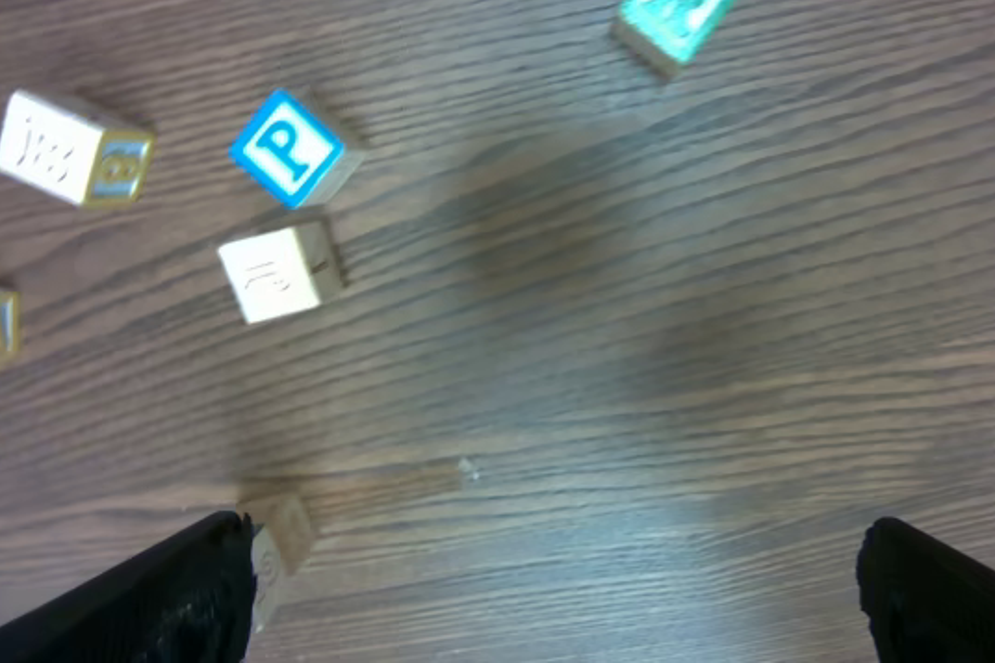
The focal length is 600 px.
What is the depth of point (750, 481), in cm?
27.7
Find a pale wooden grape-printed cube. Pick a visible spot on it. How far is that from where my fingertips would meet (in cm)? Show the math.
Where the fingertips would meet: at (570, 547), depth ≈ 9.5 cm
Pale wooden grape-printed cube: at (71, 151), depth ≈ 20.8 cm
Ahead = object depth − fingertip depth = 20.8 − 9.5 = 11.3 cm
Right of the fingertips ≈ -17.4 cm
Down from the fingertips ≈ -9.6 cm
Total distance = √(ahead² + right² + down²) = √(11.3² + (-17.4)² + (-9.6)²) = 22.9 cm
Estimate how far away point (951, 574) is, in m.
0.074
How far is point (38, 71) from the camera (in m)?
0.230
